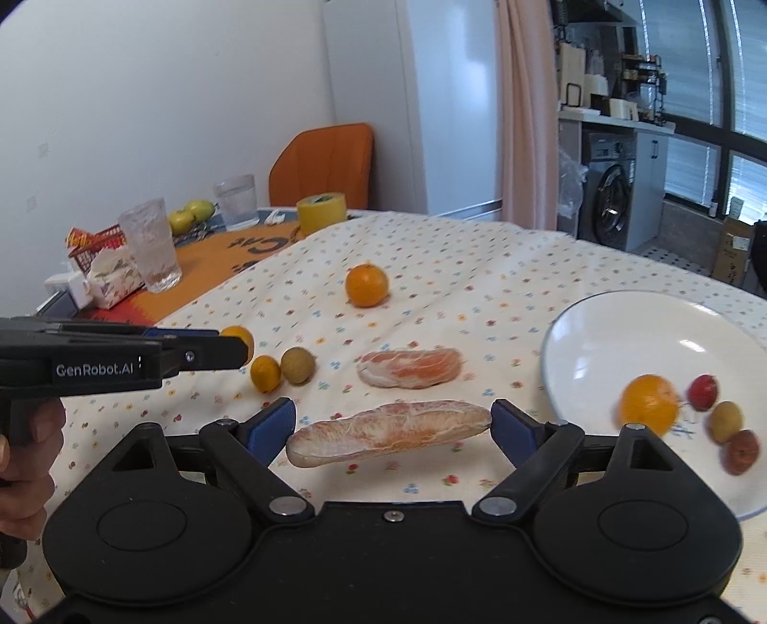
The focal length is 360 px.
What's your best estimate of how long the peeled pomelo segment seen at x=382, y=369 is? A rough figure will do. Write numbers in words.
seven centimetres
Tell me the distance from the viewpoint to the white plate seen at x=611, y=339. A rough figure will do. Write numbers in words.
twenty-three centimetres
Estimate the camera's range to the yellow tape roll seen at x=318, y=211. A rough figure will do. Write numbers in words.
fifty-three centimetres
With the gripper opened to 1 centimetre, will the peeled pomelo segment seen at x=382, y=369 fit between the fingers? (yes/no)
no
